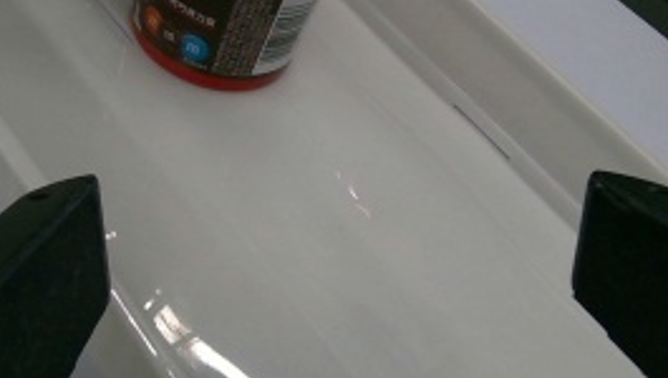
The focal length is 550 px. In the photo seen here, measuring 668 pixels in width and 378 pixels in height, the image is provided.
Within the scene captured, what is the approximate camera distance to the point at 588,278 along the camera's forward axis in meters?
0.094

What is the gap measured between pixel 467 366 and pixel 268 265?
0.071 meters

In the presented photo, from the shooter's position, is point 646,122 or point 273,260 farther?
point 646,122

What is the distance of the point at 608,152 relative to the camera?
229mm

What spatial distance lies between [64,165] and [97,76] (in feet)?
0.125

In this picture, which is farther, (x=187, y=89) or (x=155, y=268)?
(x=187, y=89)

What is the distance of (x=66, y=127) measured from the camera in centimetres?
16.3

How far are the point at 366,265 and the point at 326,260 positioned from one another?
0.048 ft

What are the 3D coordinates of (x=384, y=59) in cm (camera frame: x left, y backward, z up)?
(-2.3, -25.5, 6.1)

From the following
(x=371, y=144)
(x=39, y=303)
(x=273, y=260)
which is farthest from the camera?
(x=371, y=144)

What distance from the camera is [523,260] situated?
0.714ft

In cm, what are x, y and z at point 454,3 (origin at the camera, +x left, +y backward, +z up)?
(-5.4, -24.5, 8.3)

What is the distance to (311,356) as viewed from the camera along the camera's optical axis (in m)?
0.158

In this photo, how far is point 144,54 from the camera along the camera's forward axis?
193 millimetres

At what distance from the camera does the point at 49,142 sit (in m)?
0.157

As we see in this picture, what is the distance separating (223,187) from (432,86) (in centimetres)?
12.4

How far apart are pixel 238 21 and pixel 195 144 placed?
0.141 ft

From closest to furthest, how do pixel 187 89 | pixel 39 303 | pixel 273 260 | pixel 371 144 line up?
pixel 39 303
pixel 273 260
pixel 187 89
pixel 371 144

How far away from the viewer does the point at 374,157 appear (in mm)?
214

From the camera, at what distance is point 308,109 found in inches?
8.41

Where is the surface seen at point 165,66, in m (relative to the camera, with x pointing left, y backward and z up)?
(0.061, -0.191, 0.044)

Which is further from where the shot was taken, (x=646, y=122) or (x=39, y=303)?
(x=646, y=122)

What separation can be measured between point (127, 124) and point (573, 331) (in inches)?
6.82
